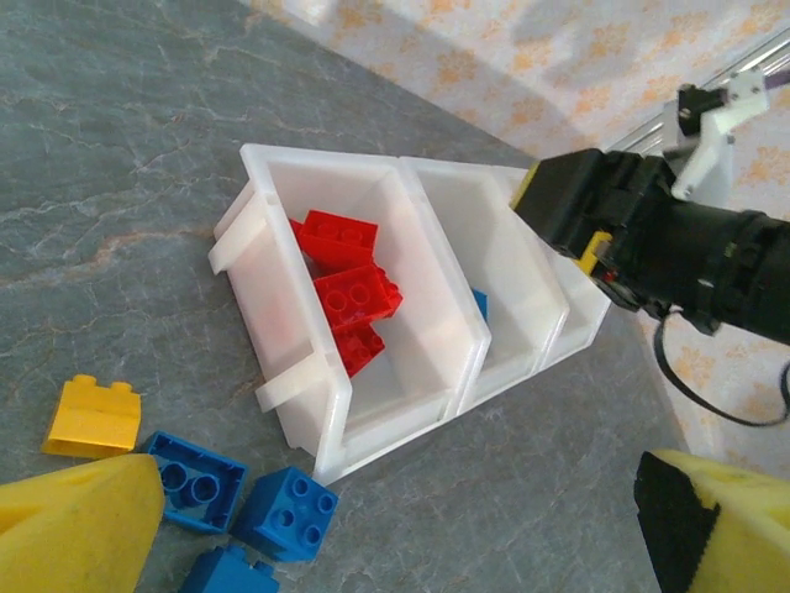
the yellow brick near (x=94, y=425) left/right from fingers = 12.6 centimeters left
forward TCP travel left to the yellow brick near (x=94, y=425) = 8.7 centimeters
